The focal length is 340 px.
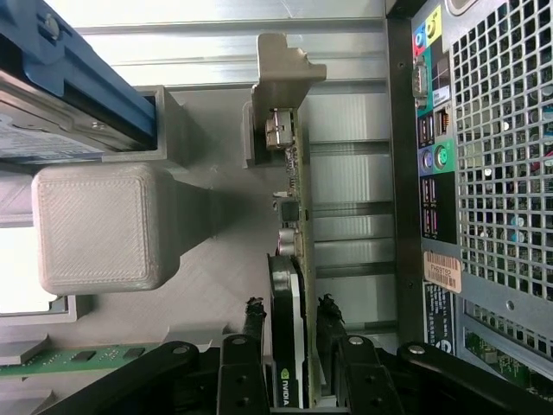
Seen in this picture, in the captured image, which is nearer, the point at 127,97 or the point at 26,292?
the point at 127,97

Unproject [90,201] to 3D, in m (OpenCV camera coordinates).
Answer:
(-0.040, -0.002, 0.073)

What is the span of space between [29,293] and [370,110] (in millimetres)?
235

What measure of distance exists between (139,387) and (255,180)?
15.0 cm

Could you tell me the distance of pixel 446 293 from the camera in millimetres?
205

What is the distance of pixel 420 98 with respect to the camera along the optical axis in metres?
0.194

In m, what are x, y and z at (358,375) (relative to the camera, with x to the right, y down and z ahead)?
(0.020, 0.040, 0.083)

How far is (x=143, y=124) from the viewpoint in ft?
0.523

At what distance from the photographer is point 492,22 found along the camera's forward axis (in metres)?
0.135

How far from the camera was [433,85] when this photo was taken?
182mm

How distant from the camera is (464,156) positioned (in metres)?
0.158

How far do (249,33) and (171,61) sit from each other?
0.053 meters

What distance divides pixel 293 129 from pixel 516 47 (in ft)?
0.285

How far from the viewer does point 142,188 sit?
7.3 cm

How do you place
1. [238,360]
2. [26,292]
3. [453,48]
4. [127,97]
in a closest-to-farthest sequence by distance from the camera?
[238,360] → [127,97] → [453,48] → [26,292]

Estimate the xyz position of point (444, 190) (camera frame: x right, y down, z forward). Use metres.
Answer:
(0.088, -0.011, 0.177)

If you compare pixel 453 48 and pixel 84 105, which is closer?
pixel 84 105

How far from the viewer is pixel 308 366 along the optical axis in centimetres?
14.2

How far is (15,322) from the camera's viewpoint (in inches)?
7.81

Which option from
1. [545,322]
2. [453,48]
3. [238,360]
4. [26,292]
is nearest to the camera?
[238,360]

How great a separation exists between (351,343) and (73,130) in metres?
0.127

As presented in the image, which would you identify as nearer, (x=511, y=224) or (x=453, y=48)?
(x=511, y=224)

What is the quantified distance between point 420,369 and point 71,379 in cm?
21.7
